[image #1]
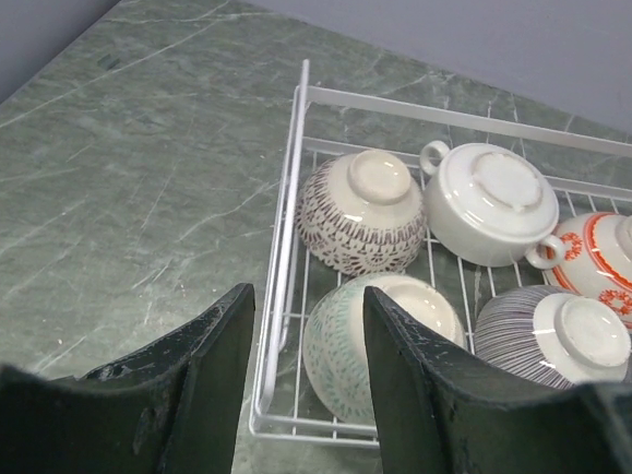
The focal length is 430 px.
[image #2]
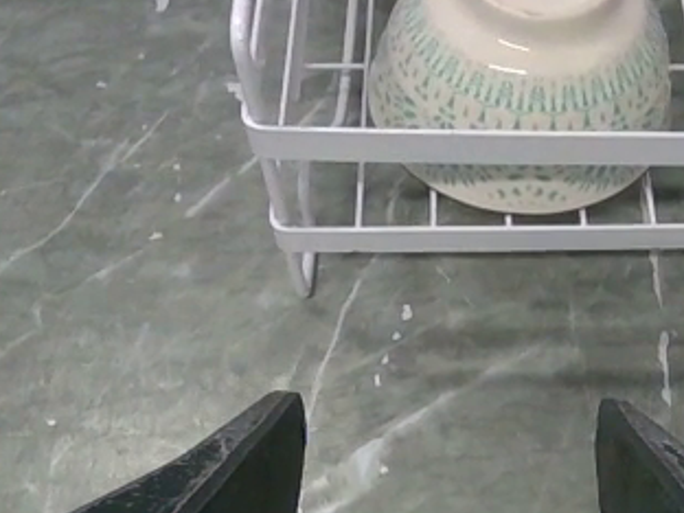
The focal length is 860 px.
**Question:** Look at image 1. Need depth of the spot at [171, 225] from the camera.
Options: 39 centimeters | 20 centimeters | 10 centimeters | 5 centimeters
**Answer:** 39 centimeters

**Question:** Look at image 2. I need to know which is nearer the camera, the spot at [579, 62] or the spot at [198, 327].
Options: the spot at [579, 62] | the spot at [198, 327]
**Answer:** the spot at [579, 62]

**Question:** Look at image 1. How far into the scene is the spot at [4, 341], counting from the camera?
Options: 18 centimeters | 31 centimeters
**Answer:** 31 centimeters

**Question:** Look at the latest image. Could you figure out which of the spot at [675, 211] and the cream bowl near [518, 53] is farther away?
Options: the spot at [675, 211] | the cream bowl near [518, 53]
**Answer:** the spot at [675, 211]

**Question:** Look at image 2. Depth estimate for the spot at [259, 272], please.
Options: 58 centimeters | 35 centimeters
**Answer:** 35 centimeters

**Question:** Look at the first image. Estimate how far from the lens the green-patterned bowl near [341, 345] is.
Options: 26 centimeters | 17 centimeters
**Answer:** 26 centimeters

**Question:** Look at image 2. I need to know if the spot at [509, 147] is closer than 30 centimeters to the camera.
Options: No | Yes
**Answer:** Yes

